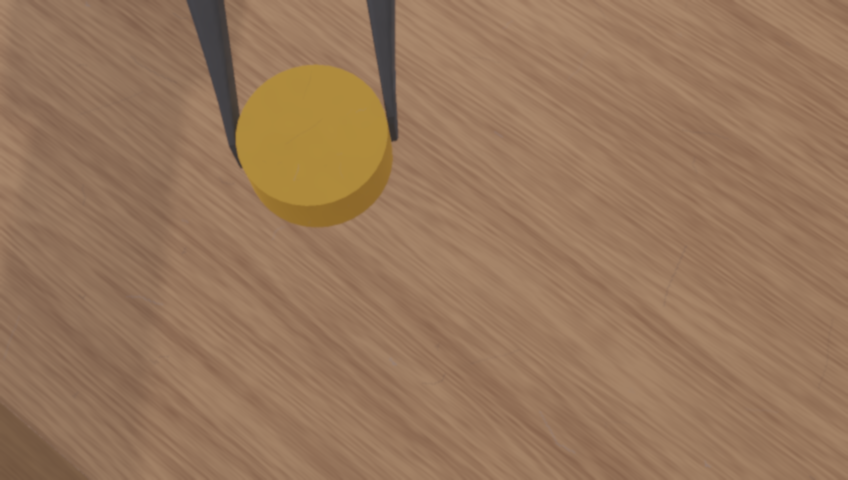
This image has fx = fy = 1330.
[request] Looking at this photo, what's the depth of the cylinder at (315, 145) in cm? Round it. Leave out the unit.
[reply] 40
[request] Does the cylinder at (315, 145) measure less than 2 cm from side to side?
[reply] No.
